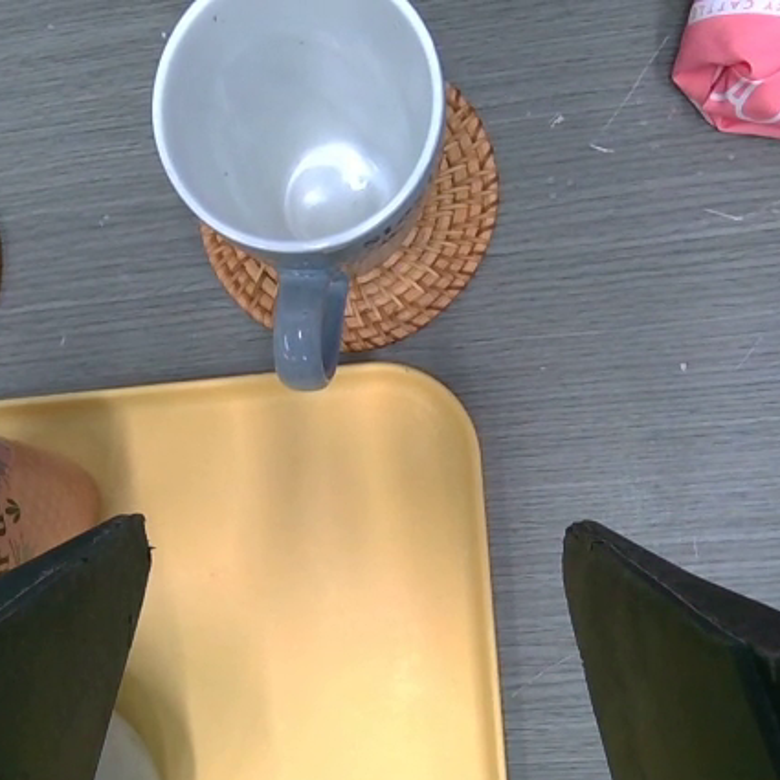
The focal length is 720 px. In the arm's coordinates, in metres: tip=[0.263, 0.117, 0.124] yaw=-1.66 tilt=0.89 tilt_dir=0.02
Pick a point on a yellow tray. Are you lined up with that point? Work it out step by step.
Yellow tray: at (338, 736)
Where the gripper would land if lowered vertically: (398, 500)
Gap right in the image ≈ -0.022 m
Gap up in the image ≈ -0.087 m
Image right, in the arm's axes = (cos(yaw), sin(yaw)) = (cos(-1.66), sin(-1.66)) = (-0.089, -0.996)
Image up, in the arm's axes = (-sin(yaw), cos(yaw)) = (0.996, -0.089)
Move = gap right * image right + gap up * image up = -0.022 * (-0.089, -0.996) + (-0.087) * (0.996, -0.089) = (-0.085, 0.030) m
New position = tip + move = (0.263, 0.117) + (-0.085, 0.030) = (0.178, 0.147) m
Length of the move = sqrt((-0.085)^2 + 0.030^2) = 0.090 m
Lined up (within 0.02 m)? 0.090 >= 0.02, so no
